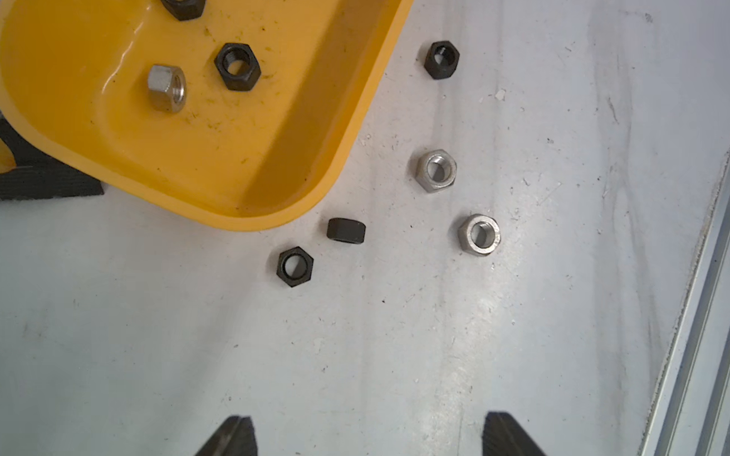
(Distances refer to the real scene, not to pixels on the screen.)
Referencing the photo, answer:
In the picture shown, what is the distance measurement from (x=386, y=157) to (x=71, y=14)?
0.185m

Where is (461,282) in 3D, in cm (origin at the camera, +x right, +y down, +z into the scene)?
(6.4, 3.3, 25.1)

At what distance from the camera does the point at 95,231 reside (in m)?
0.210

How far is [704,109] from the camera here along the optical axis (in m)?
0.302

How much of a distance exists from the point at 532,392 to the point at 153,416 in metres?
0.234

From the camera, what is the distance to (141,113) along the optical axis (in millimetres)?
216

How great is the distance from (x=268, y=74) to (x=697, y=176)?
32.7 centimetres

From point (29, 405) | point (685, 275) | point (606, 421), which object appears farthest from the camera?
point (685, 275)

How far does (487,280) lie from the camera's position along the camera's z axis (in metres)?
0.255

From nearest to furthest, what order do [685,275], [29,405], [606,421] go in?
[29,405] < [606,421] < [685,275]

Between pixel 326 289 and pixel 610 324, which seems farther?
pixel 610 324

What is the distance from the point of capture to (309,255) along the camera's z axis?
0.224m

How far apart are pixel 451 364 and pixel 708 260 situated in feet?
0.711

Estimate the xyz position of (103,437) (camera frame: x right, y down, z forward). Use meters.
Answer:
(-0.144, 0.107, 0.204)

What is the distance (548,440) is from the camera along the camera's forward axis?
255 mm

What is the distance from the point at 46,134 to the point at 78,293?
92 mm

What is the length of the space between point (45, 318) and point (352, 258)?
0.175 meters

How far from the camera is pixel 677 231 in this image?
28.8 cm

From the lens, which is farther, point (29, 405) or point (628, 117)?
point (628, 117)

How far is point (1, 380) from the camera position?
197 millimetres

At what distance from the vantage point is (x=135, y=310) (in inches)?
8.33

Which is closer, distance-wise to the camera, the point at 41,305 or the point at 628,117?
the point at 41,305

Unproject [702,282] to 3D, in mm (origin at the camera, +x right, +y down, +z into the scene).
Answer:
(252, 37, 289)
